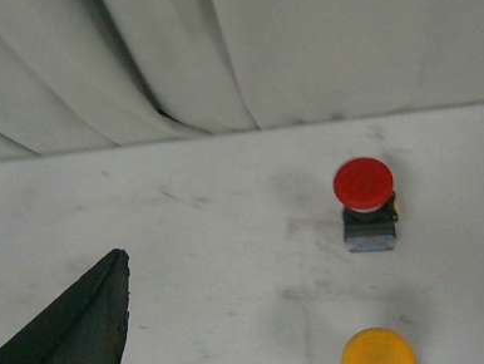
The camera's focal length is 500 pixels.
Would swinging the camera left bring the red-capped button at <363, 182> closer to the middle of the image?
1. yes 2. no
-> 2. no
Taking the red-capped button at <363, 182> as zero, is the gripper's sideways error toward the camera's left or right?
1. right 2. left
-> 2. left
